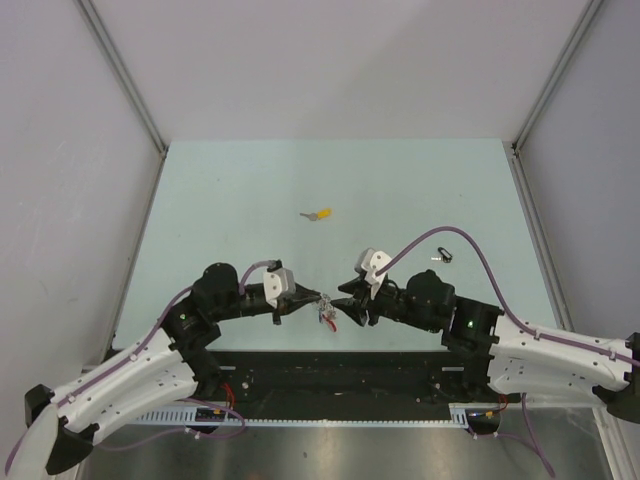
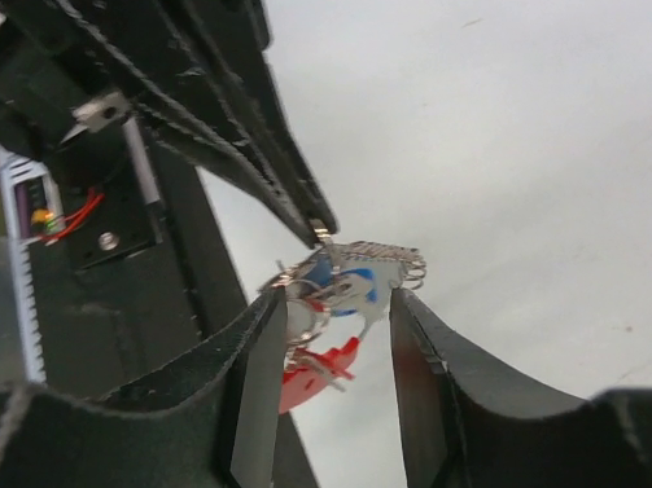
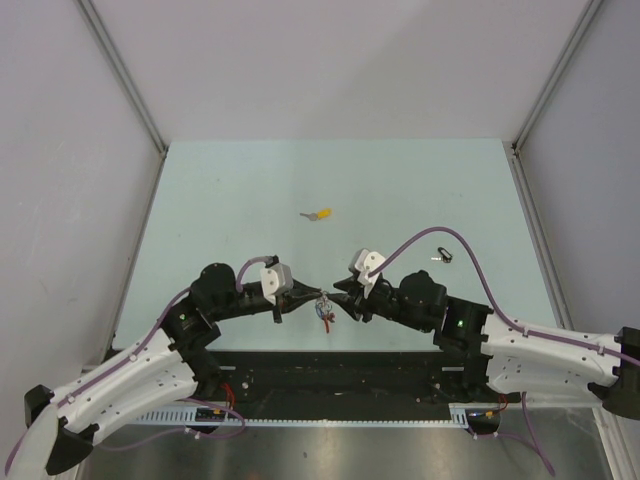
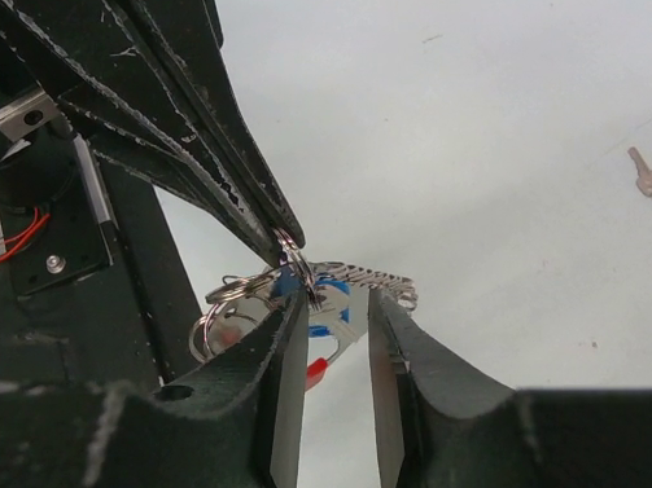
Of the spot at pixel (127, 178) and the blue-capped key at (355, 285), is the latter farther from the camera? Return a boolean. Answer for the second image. False
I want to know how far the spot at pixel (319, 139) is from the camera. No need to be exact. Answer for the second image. 18in from the camera.
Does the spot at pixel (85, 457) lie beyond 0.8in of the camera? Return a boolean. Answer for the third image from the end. True
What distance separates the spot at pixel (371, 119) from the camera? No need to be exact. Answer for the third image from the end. Maybe 18in.
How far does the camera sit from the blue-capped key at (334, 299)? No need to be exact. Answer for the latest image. It's roughly 6in from the lens.
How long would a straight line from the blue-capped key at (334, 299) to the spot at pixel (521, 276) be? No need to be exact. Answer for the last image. Looks like 11in.
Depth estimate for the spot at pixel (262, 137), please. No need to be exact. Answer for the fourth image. 18in or so.
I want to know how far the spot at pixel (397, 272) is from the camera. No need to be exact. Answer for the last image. Its depth is about 15in.
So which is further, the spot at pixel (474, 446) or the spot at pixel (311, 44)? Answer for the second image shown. The spot at pixel (311, 44) lies farther out.
